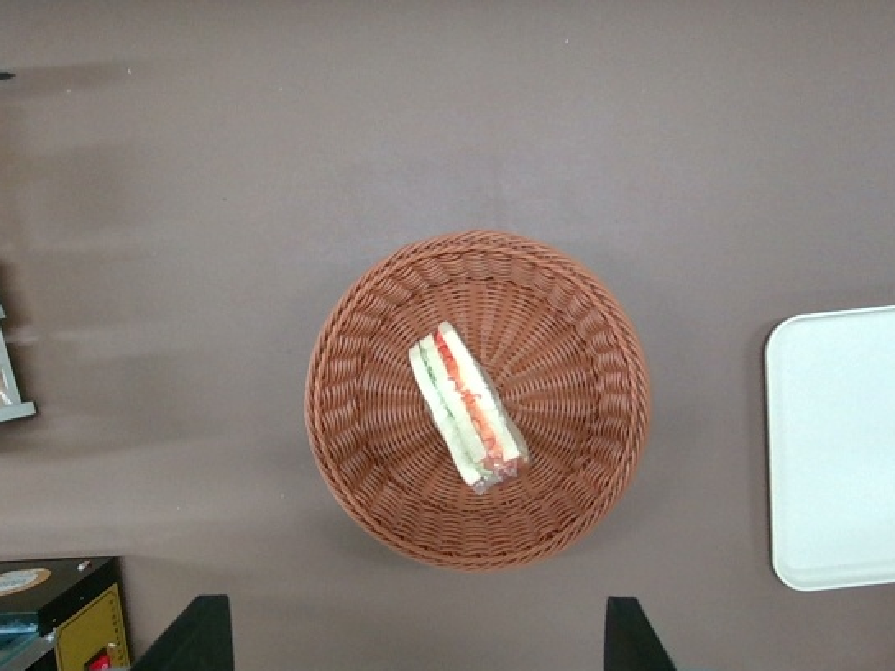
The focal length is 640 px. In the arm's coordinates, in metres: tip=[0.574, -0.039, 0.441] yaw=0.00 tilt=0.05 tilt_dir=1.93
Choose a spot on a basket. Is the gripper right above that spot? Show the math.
Basket: pixel (552, 337)
Going straight down, the gripper lands at: (460, 419)
Gap right in the image: about 0.081 m
Gap up in the image: about 0.061 m
Image right, in the arm's axes = (cos(yaw), sin(yaw)) = (cos(0.00), sin(0.00)) = (1.000, 0.000)
Image up, in the arm's axes = (-sin(yaw), cos(yaw)) = (0.000, 1.000)
Move = gap right * image right + gap up * image up = 0.081 * (1.000, 0.000) + 0.061 * (0.000, 1.000) = (0.081, 0.061) m
Target = tip + move = (0.574, -0.039) + (0.081, 0.061) = (0.655, 0.022) m
Length of the move = sqrt(0.081^2 + 0.061^2) = 0.101 m
Lined up (within 0.02 m)? 0.101 >= 0.02, so no
